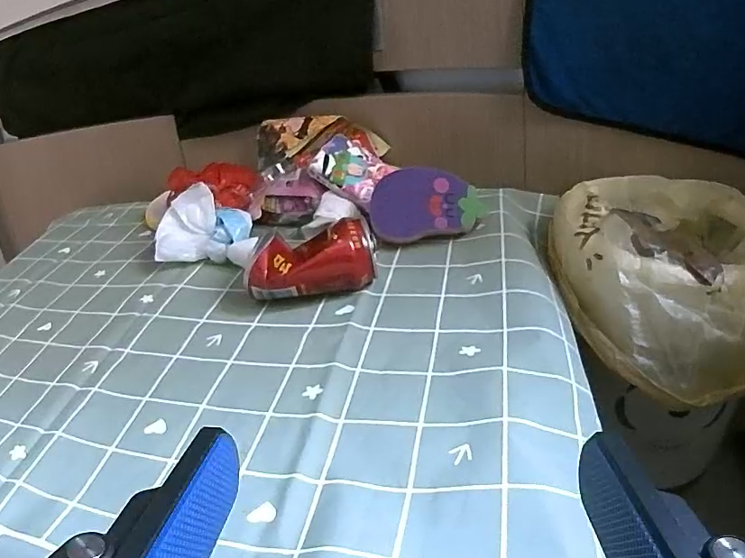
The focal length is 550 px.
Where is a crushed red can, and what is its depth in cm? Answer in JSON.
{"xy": [311, 263], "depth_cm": 42.5}
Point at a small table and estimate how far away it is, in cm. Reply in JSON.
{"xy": [223, 397], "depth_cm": 34.5}
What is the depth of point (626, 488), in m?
0.088
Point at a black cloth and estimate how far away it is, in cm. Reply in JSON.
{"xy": [188, 36], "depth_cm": 59.3}
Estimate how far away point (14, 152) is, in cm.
76.2
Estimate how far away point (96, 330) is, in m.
0.427
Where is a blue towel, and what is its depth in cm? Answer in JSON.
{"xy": [675, 56], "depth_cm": 50.2}
